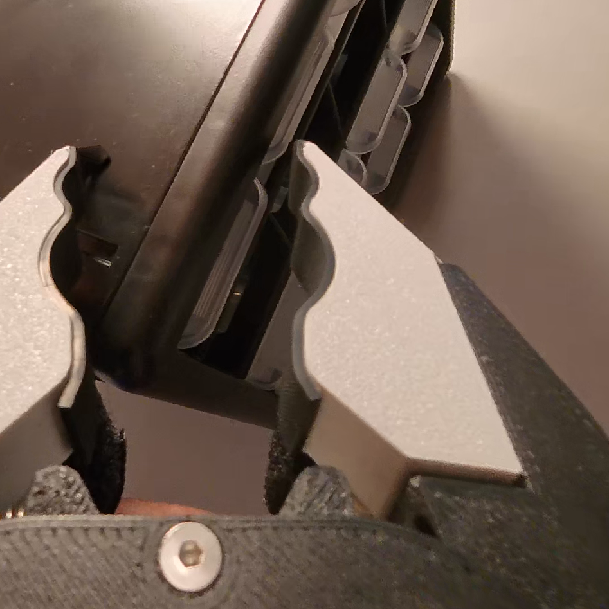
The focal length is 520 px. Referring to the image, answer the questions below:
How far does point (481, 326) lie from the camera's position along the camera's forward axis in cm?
9.1

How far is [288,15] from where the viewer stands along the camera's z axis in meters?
0.139

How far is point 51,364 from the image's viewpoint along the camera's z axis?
0.232ft

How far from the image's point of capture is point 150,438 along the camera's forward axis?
0.338 m

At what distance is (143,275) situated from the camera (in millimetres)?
124

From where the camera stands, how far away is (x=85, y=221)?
13.1 cm

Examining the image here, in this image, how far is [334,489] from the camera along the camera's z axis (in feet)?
0.218

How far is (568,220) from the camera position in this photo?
327 millimetres

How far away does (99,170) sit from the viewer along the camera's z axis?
135 mm
